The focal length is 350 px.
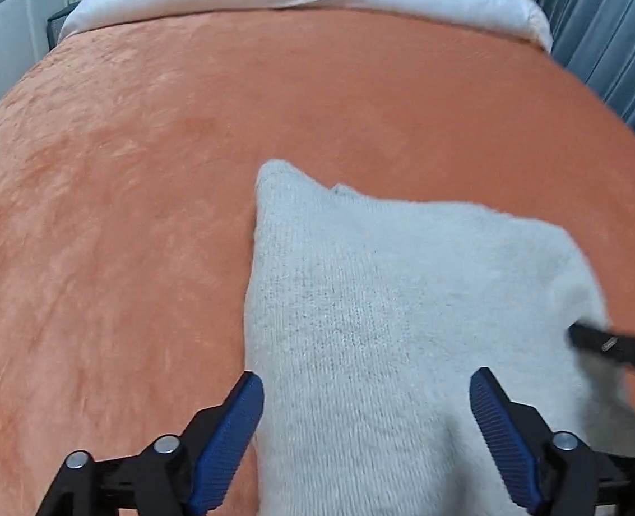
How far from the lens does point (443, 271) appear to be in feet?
0.662

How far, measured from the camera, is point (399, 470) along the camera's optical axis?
0.392ft

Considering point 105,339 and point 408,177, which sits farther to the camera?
point 408,177

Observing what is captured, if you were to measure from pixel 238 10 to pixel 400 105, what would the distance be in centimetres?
60.1

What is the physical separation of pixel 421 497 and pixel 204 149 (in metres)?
0.333

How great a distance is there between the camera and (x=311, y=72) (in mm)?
473

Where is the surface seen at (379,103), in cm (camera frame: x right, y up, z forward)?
(7.7, 21.0, 43.1)

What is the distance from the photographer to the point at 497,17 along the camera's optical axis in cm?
94.2

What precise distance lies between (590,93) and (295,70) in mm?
1115

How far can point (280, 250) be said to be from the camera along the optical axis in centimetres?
19.7

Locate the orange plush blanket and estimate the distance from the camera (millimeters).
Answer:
(113, 208), 265 millimeters

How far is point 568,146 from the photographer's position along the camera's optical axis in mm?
482

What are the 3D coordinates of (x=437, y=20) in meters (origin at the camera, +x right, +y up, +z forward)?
(0.359, 0.792, 0.890)

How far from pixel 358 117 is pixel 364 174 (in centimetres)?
11.3

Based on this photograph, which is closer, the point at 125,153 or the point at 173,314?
the point at 173,314

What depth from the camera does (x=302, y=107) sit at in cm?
39.5

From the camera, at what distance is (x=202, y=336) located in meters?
0.207

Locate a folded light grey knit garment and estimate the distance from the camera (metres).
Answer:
[398,342], 0.164 metres

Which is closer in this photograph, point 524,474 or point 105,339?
point 524,474
